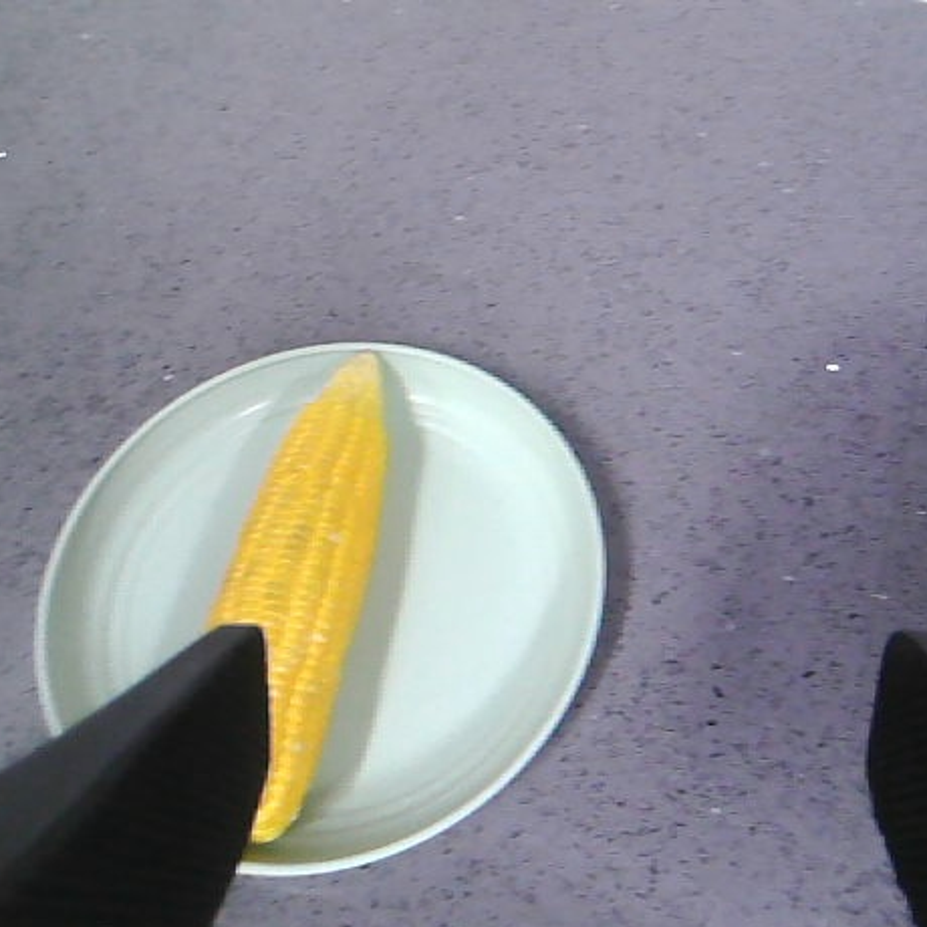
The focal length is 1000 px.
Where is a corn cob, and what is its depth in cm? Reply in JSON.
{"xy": [295, 583], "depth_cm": 32.5}
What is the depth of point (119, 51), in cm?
53.0
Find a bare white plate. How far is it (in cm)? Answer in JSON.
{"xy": [470, 653], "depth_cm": 35.8}
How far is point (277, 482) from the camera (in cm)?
34.8
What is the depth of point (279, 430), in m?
0.398
